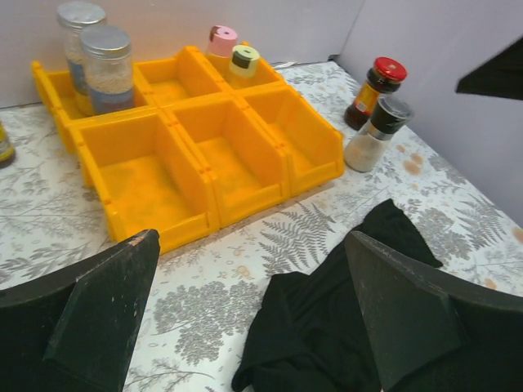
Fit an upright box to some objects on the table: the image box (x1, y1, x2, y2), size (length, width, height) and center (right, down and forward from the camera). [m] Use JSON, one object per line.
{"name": "yellow plastic bin", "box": [164, 96, 289, 227], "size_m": [0.177, 0.116, 0.078], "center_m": [-0.051, -0.050, 0.465]}

